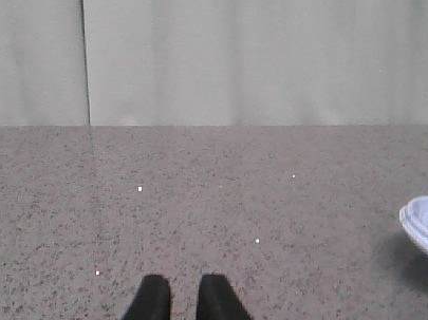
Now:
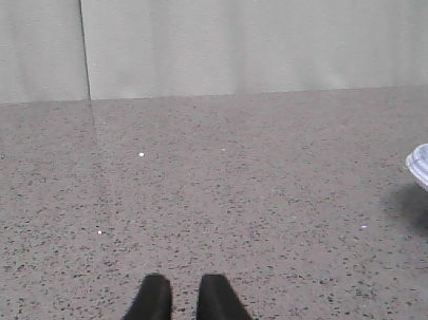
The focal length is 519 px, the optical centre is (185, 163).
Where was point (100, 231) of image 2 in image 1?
[98, 272]
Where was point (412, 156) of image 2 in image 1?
[405, 211]
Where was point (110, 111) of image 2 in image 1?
[109, 139]
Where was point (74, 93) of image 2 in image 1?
[74, 118]
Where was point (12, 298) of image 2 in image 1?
out of view
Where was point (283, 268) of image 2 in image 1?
[278, 319]
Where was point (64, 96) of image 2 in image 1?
[65, 122]
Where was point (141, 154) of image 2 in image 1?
[139, 189]
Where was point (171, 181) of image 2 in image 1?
[169, 218]
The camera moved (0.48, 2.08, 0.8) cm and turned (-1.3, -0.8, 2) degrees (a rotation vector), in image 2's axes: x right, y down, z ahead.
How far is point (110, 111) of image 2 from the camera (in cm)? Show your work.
Match in image 1: (109, 139)
Lens distortion: small
With the camera's turn undone = (109, 139) rotated by (1.3, 0.8, -2) degrees = (115, 130)
Shift in y = 130 - 111 = 19 px
Pixels from centre = 130 - 163 = -33 px
Depth = (focal length * move down - pixels from centre * move ahead) / shift = (519 * 2.08 - (-33) * 0.8) / 19 = (1079.52 - (-26.4)) / 19 = 1105.92 / 19 = 58.2 cm
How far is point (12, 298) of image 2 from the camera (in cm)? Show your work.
Match in image 1: out of view, so can't triangulate
Depth by eye ~ 27.4 cm
